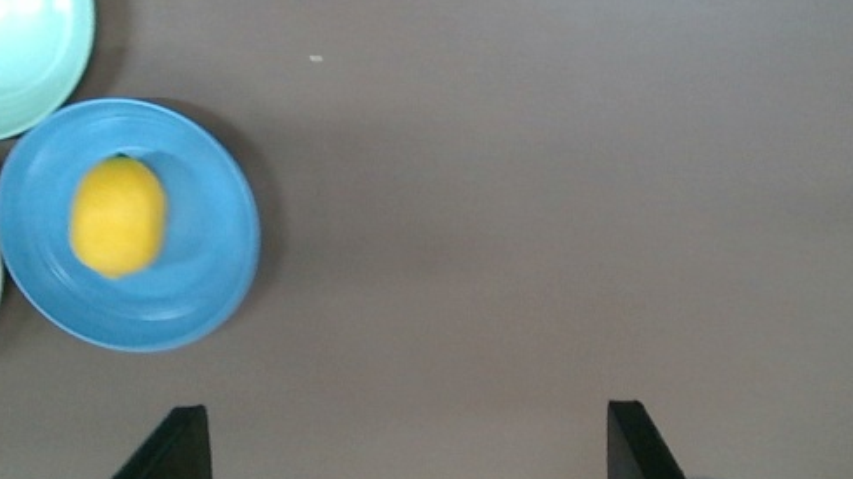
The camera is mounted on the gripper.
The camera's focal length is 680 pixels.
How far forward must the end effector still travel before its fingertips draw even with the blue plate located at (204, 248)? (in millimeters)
356
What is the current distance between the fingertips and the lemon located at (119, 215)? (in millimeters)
374
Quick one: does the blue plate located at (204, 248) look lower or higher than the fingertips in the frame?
higher
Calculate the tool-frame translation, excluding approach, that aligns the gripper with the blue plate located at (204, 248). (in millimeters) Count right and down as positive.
-179, 42
